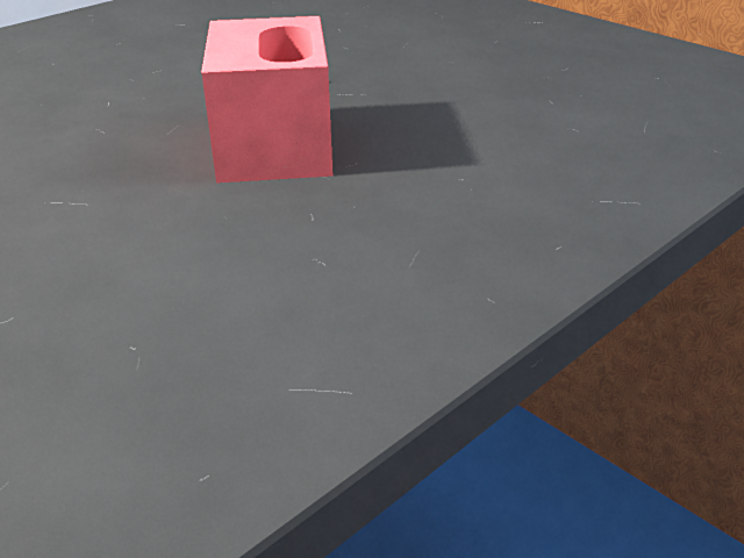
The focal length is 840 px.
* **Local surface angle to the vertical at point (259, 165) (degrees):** 0 deg
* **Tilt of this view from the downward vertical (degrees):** 55 deg
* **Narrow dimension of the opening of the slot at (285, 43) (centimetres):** 2.9 cm
